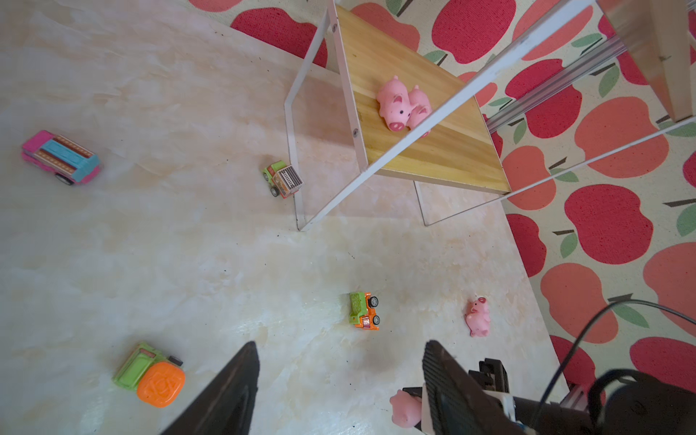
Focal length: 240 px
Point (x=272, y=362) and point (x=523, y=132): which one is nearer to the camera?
point (x=272, y=362)

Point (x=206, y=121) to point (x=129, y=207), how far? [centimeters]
13.4 centimeters

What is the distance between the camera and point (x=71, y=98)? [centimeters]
24.8 centimeters

